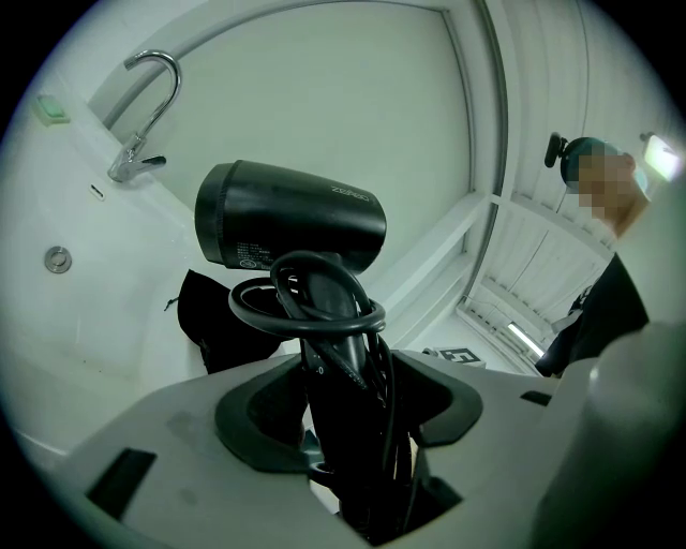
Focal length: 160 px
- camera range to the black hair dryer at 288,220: 0.10 m
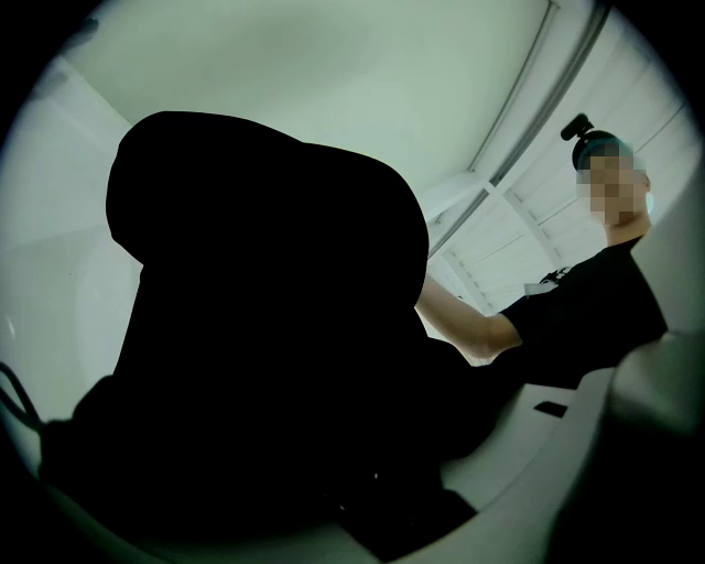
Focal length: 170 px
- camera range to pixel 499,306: 2.23 m
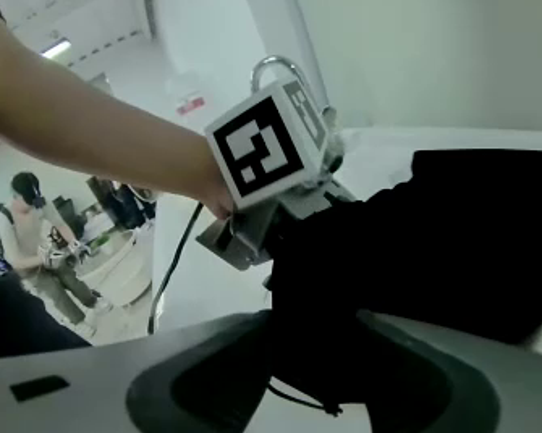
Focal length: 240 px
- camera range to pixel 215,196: 0.23 m
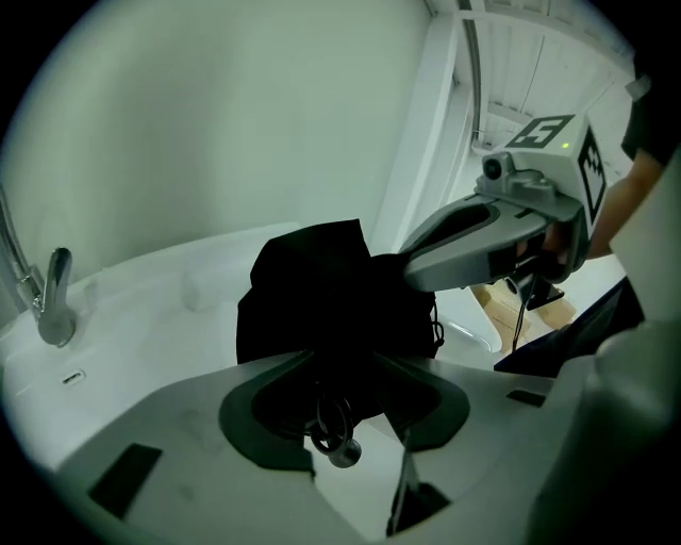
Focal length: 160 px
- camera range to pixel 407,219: 1.03 m
